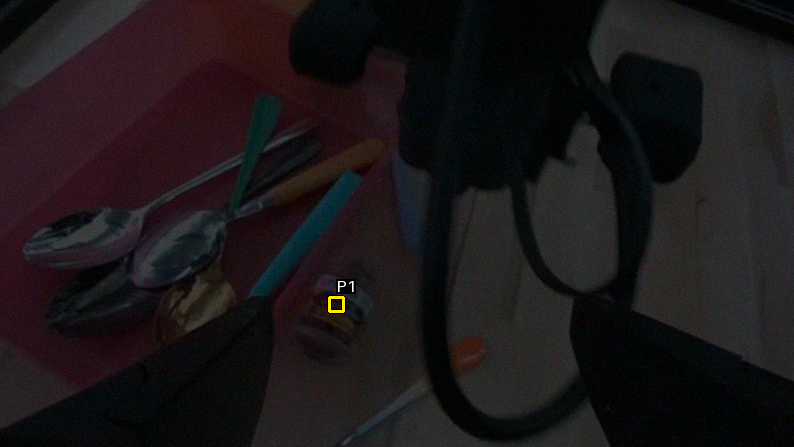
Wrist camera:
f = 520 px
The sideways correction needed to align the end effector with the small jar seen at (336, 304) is 1.3 in to the left.
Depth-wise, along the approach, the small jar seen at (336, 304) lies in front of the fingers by 6.0 in.
